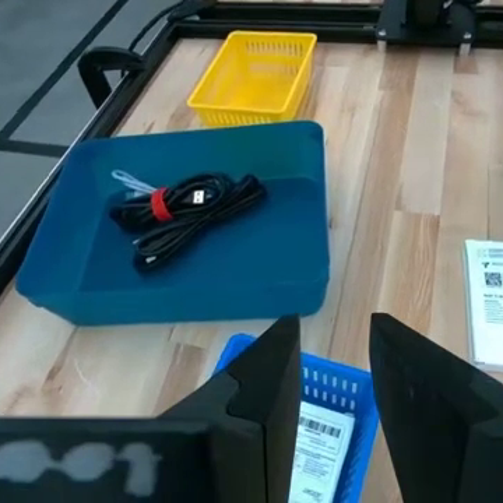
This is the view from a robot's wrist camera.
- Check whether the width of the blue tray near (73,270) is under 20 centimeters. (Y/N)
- N
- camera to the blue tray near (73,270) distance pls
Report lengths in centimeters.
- 42.9 centimeters
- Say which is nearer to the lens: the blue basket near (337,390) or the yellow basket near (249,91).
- the blue basket
